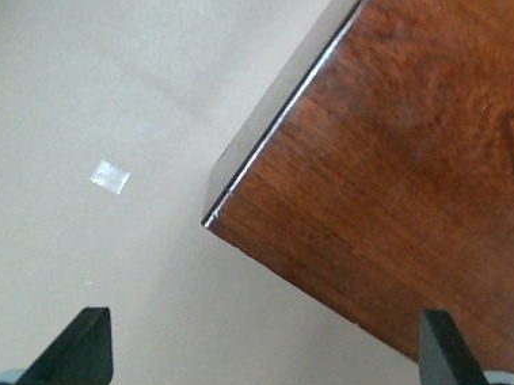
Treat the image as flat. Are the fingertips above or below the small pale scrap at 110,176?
below

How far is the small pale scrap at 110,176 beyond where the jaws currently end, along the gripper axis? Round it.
13 in

